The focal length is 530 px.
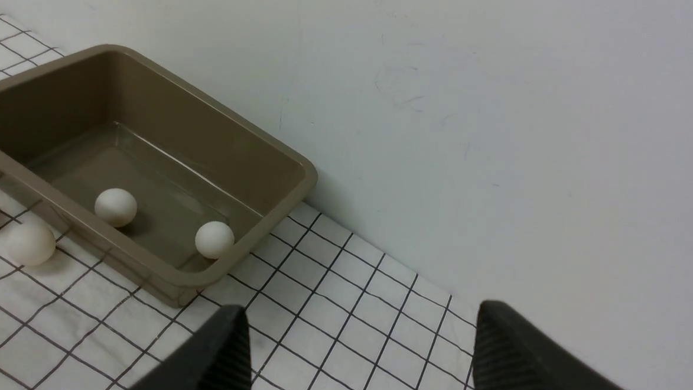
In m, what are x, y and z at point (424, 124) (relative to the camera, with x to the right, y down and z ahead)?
(0.082, -0.074, 0.564)

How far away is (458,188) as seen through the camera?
1.925 feet

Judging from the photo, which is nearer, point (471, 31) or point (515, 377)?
point (515, 377)

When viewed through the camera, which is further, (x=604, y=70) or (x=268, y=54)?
(x=268, y=54)

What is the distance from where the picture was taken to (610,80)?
0.464 m

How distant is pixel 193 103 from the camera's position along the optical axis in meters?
0.629

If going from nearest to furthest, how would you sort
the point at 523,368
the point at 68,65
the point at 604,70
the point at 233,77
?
the point at 523,368 < the point at 604,70 < the point at 68,65 < the point at 233,77

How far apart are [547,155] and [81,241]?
0.468 metres

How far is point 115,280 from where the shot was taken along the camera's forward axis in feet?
1.732

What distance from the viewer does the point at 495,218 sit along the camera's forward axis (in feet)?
1.918

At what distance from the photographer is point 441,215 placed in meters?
0.614

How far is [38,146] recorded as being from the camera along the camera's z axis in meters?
0.587

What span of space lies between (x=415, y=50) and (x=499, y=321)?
0.457 meters

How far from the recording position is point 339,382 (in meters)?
0.528

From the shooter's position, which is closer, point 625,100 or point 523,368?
point 523,368

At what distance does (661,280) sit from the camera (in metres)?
0.538

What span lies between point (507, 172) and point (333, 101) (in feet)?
0.668

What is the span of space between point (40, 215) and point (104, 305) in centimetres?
12.9

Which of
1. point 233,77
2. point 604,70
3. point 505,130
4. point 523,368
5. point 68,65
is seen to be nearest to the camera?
point 523,368

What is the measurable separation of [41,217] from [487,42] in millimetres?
474

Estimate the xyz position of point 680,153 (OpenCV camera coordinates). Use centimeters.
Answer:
(29.1, -3.6, 47.0)

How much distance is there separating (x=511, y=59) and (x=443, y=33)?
67mm

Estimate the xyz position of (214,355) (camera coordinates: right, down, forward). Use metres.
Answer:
(-0.022, 0.027, 0.091)
